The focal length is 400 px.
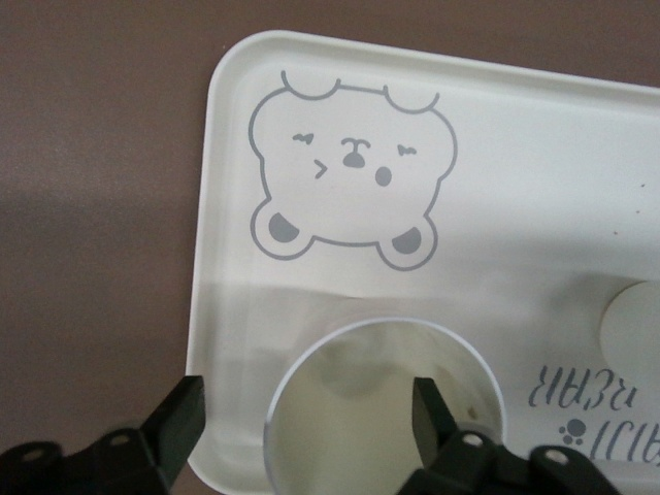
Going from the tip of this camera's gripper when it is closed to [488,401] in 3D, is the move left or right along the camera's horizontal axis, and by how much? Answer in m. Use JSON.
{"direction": "right", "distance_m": 0.072}

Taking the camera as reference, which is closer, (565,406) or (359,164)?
(359,164)

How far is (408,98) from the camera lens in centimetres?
19.8

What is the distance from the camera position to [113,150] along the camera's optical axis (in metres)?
0.189

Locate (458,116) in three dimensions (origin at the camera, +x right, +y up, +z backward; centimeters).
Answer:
(6.3, 6.9, -20.1)

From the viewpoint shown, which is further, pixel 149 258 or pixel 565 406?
pixel 565 406

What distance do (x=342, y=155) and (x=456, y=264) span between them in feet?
0.264

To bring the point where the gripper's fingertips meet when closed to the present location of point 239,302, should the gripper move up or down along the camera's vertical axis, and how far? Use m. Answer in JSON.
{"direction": "up", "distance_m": 0.037}

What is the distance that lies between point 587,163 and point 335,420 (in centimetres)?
18.3

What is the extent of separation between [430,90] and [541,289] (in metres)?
0.119

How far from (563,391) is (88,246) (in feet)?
0.846

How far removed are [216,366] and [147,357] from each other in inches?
1.34

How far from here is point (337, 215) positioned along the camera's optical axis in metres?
0.199

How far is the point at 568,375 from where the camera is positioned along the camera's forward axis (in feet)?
0.712

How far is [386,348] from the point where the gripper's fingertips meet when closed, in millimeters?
49

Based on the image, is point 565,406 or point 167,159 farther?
point 565,406

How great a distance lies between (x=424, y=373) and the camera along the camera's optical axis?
0.590 feet

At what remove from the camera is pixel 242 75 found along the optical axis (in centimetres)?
18.7

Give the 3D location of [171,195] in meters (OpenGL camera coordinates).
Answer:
(-0.078, 0.027, -0.193)

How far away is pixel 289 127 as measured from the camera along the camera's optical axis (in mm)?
193

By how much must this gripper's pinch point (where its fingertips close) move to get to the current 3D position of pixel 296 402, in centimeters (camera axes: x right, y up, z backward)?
(-0.5, -0.2, -0.5)

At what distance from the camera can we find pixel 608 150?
20.9 cm

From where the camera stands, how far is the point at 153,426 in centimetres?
11.9

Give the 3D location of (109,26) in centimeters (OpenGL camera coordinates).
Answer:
(-10.4, 10.5, -18.5)

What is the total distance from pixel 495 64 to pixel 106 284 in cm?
21.6
